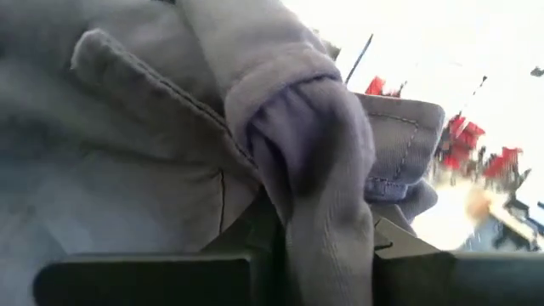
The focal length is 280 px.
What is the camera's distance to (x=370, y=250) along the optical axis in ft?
0.20

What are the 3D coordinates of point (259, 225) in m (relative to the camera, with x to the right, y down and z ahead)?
(-0.003, 0.018, 0.069)

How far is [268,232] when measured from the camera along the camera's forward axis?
0.218 ft

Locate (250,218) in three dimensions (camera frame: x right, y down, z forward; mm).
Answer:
(-6, 17, 73)

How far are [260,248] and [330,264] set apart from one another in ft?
0.05

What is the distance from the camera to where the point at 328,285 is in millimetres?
61

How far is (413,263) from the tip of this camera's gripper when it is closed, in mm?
65

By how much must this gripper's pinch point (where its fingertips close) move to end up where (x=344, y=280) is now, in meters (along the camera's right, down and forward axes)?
(0.005, 0.009, -0.049)

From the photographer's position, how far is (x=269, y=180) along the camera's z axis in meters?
0.07

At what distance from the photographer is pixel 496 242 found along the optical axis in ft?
7.14

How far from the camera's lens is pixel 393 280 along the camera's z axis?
5.1 cm

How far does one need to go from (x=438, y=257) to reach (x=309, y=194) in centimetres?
3.4

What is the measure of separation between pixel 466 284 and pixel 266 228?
4.3cm

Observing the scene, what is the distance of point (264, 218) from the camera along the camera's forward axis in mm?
74

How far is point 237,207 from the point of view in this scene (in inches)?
4.63

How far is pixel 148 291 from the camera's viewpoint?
34 millimetres

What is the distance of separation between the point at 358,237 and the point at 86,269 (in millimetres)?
53

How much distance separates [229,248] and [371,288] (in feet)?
0.10

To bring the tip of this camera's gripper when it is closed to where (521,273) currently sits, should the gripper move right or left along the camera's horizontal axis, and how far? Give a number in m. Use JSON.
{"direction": "right", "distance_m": 0.020}

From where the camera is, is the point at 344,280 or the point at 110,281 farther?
the point at 344,280

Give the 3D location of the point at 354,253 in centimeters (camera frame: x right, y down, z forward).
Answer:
(1.8, 2.2, 6.1)

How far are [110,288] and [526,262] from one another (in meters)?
0.05
